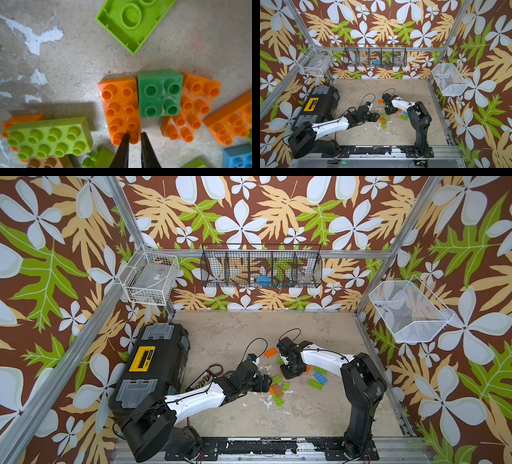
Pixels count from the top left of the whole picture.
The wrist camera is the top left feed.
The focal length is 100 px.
Do I correct left or right to get aligned with the square brick at 159,93?
Answer: right
To center the gripper on the blue brick at 240,157, go left or right?
Answer: right
Find how much the blue brick at 240,157 is above or below the end effector axis, per the wrist camera.
Answer: 1.4 inches down
Give me the range from the camera to the blue brick at 240,157.
Answer: 4.4 inches
